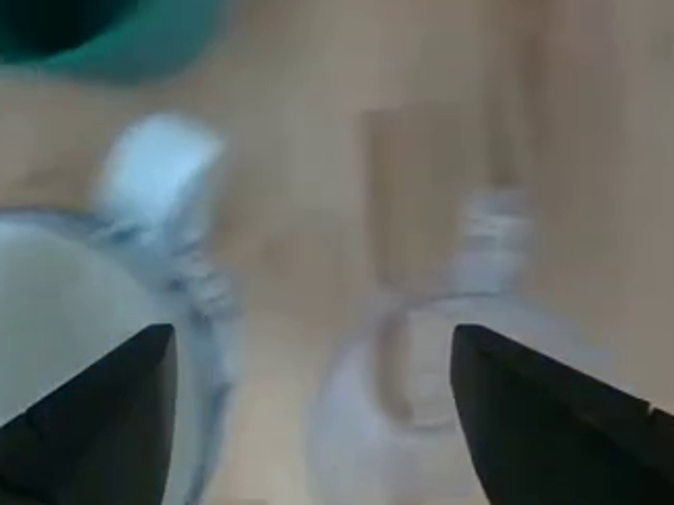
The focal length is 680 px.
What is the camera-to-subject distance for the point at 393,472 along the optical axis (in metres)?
0.244

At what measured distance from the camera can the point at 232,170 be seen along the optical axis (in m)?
0.233

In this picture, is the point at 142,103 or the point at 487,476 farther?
the point at 142,103

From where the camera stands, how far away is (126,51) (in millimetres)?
155

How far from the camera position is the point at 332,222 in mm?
235

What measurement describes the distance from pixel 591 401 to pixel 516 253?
160 millimetres

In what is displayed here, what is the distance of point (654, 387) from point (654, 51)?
11.2 centimetres

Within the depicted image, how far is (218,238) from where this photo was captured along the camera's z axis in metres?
0.235

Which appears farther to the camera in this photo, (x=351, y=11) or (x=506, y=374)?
(x=351, y=11)

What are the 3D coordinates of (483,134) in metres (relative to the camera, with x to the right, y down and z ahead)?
(0.048, -0.040, 0.233)

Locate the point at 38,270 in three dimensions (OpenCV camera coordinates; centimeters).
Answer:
(-6.1, 0.4, 13.4)

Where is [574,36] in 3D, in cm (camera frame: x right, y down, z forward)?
(7.7, -7.1, 23.0)

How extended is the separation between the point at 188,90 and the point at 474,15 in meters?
0.099

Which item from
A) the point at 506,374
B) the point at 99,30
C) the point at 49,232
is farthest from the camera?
the point at 99,30

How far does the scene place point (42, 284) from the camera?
0.441 ft

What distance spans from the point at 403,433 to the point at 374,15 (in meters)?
0.143

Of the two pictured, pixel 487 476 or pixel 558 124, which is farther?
pixel 558 124

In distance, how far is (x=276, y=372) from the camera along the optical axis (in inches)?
9.45

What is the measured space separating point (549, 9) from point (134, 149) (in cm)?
15.4

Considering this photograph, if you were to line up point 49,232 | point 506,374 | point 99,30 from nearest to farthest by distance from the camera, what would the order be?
point 506,374
point 49,232
point 99,30

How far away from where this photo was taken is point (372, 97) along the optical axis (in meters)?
0.231

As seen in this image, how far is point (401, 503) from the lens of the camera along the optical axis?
0.804ft

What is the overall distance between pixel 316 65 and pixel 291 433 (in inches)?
5.05
